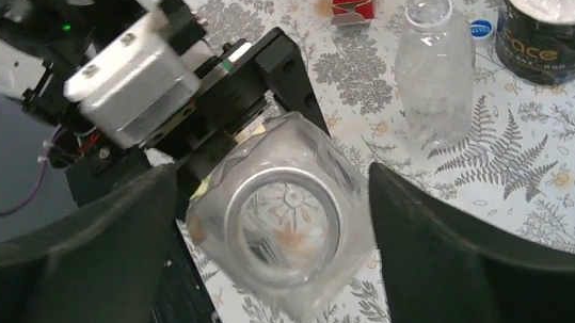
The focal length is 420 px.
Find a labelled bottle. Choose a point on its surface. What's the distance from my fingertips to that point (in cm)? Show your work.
Where the fingertips would meet: pixel (271, 172), depth ~ 14.9 cm
Labelled bottle: pixel (435, 52), depth ~ 30.6 cm
Forward = object depth - fingertip depth = 30.6 - 14.9 = 15.7 cm
Right of the fingertips ~ 11.8 cm
Down from the fingertips ~ -6.7 cm
Distance = sqrt(forward**2 + right**2 + down**2) = sqrt(15.7**2 + 11.8**2 + (-6.7)**2) = 20.8 cm
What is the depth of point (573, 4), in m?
0.35
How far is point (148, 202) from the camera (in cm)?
11.8
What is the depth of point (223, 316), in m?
0.45
